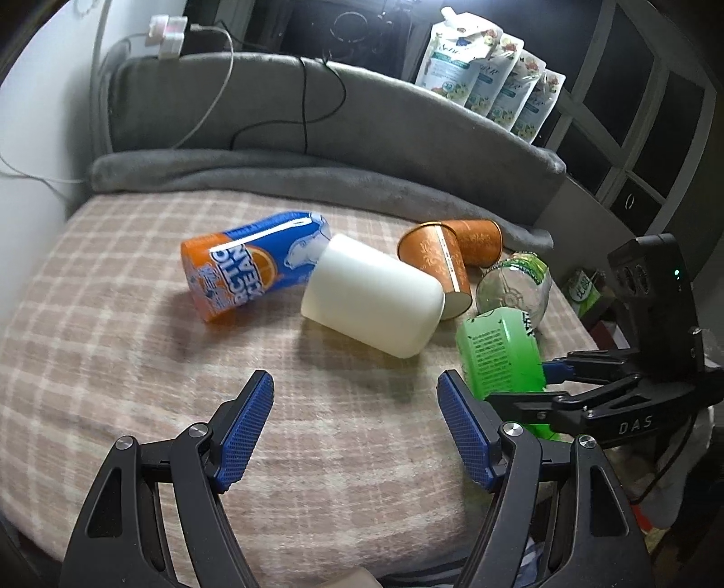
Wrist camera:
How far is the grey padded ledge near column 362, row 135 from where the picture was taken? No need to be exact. ~35 cm
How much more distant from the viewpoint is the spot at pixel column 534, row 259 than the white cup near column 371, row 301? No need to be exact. ~10 cm
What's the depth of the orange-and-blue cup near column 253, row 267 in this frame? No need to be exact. ~19 cm
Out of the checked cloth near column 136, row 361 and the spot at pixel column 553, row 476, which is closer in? the spot at pixel column 553, row 476
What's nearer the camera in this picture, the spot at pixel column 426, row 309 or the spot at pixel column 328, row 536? the spot at pixel column 328, row 536
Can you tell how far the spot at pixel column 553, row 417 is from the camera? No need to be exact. ~11 cm
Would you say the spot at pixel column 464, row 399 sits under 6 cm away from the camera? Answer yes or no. no
